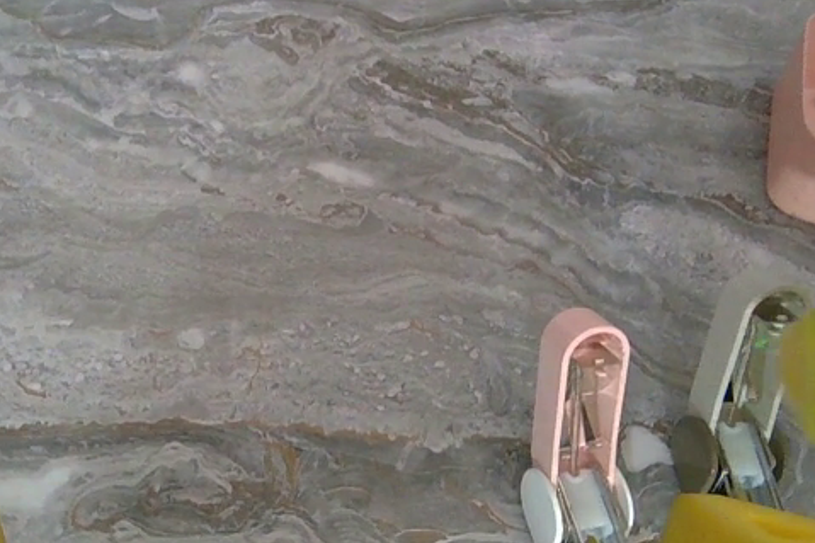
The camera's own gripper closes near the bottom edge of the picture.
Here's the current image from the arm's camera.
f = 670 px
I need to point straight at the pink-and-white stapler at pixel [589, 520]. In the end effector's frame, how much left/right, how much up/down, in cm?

8.4 cm right, 8.9 cm down.

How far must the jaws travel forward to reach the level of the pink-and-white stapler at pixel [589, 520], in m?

0.091 m.

